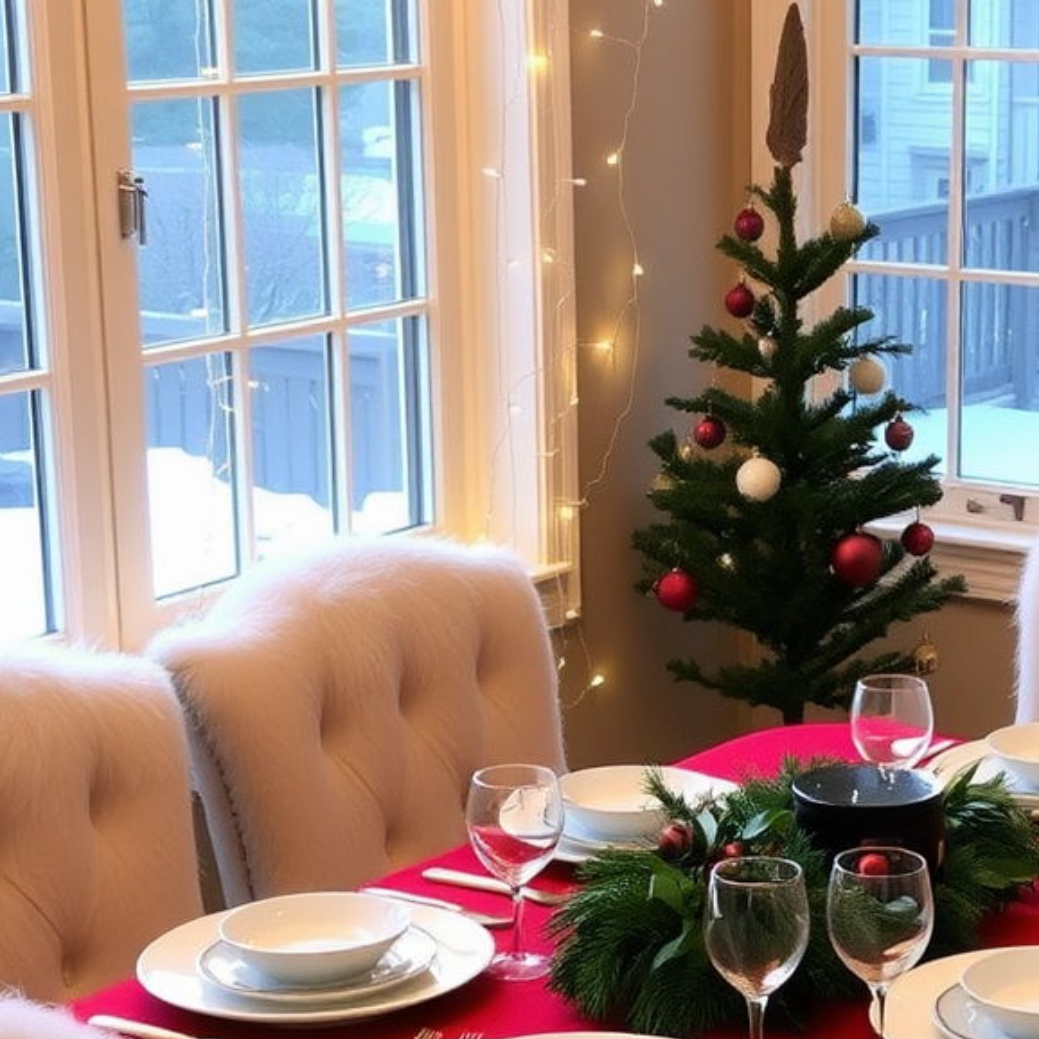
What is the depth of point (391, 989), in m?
2.086
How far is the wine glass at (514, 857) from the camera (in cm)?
206.1
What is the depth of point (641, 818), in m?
2.471
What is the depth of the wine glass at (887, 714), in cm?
229.5
